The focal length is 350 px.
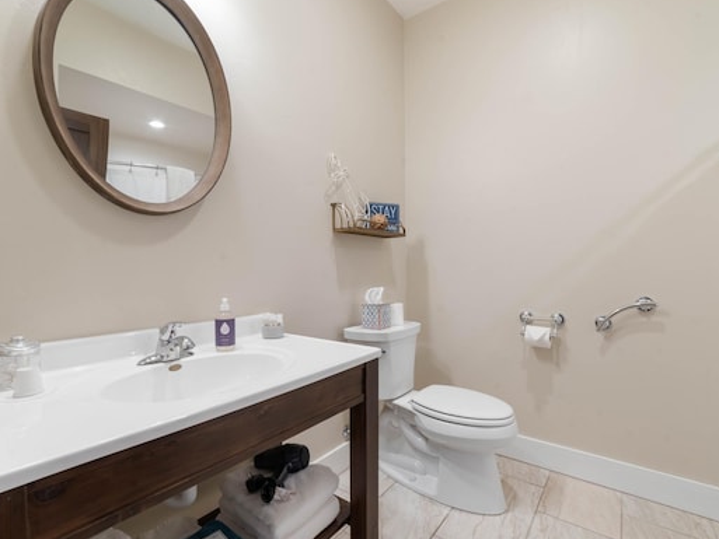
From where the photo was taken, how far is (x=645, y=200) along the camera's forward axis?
1.53 meters

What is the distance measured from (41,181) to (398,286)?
1.69 metres

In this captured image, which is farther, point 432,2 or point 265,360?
point 432,2

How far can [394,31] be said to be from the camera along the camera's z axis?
218 centimetres

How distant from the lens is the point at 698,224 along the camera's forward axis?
56.2 inches

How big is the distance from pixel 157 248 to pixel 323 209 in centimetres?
74

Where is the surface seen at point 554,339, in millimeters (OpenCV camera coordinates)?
(1001, 362, 1756)

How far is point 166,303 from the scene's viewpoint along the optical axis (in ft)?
3.70

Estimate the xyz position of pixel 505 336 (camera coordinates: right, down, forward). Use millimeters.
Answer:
(809, 375, 1903)

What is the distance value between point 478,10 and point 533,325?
5.85ft

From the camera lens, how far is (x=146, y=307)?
1.08 m

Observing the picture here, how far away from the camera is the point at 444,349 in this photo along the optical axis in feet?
6.97

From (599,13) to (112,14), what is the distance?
6.52ft

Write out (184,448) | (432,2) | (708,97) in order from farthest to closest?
(432,2) → (708,97) → (184,448)

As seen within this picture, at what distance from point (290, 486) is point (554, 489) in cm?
131

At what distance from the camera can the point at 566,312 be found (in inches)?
67.9

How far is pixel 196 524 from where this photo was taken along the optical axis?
98 cm

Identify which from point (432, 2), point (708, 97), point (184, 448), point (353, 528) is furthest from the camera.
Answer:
point (432, 2)

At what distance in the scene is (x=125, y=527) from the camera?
1022 millimetres

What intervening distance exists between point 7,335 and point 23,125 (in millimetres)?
507

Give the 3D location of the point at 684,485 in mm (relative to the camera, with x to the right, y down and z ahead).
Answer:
(1395, 927, 1435)

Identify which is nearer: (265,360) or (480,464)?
(265,360)

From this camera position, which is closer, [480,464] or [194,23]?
[194,23]
